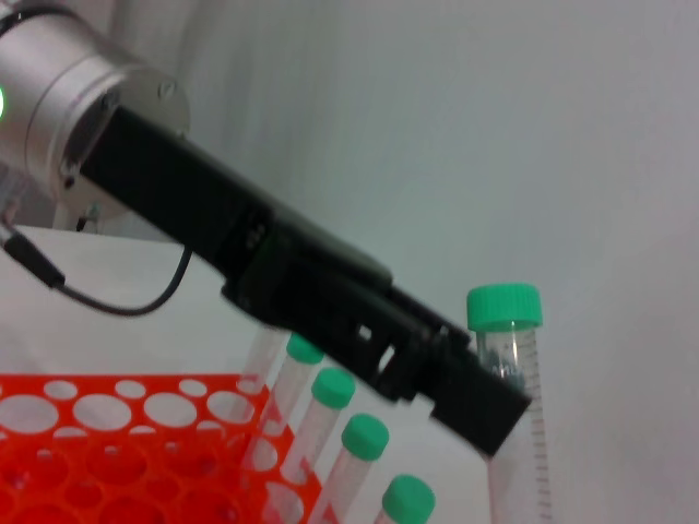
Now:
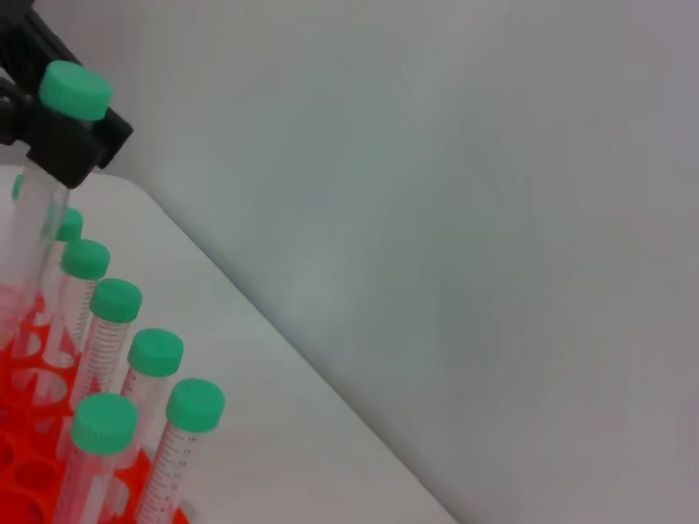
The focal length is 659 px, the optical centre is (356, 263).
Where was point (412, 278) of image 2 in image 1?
[623, 409]
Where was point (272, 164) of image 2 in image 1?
[468, 267]
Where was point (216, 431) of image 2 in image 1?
out of view
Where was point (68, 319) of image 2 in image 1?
[308, 440]
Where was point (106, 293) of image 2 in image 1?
[357, 429]
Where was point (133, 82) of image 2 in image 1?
[332, 172]
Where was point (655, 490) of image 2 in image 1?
out of view
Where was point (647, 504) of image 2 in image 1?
out of view
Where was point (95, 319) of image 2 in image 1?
[344, 453]
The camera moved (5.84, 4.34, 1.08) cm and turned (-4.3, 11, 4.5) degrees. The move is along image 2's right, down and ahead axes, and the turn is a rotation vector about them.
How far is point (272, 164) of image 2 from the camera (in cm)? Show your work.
Same point in image 1: (468, 267)
Lens distortion: small
Without the rotation = (468, 267) rotated by (4.3, -11, -4.5) degrees = (339, 214)
Disparity in x = 339 - 272 = 67 px
Pixels from centre = 339 - 356 = -17 px
Depth = (focal length × move right - pixels from centre × move ahead) / disparity = (659 × 5.84 - (-17) × 1.08) / 67 = (3848.56 - (-18.36)) / 67 = 3866.92 / 67 = 57.7 cm
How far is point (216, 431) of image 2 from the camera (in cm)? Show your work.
Same point in image 1: out of view, so can't triangulate
Depth by eye ≈ 45.1 cm
